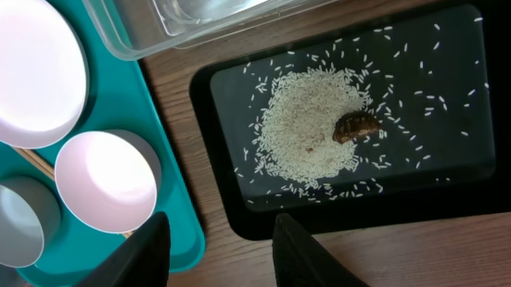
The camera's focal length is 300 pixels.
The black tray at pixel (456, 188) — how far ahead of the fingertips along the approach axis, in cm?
16.6
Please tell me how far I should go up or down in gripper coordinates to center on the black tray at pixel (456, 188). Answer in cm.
11.1 down
